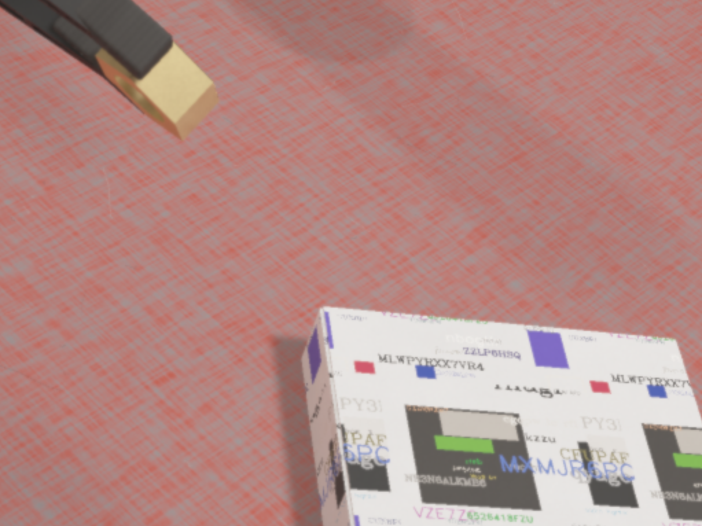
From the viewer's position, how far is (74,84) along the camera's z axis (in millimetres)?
646

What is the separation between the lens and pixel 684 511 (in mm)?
540

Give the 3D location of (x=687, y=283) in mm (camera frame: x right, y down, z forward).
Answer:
(126, 8, 657)

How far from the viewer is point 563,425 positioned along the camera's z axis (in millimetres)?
553

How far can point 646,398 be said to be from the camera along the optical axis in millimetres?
571

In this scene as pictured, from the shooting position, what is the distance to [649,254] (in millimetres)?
663

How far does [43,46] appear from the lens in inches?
25.85

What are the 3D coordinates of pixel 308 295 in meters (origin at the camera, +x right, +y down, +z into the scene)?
(-0.015, 0.011, 0.601)

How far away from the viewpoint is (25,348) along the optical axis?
1.809 ft

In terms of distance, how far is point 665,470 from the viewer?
551mm

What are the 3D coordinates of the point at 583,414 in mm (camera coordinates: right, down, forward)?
(74, 48, 558)

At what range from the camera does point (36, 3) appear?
43.6cm
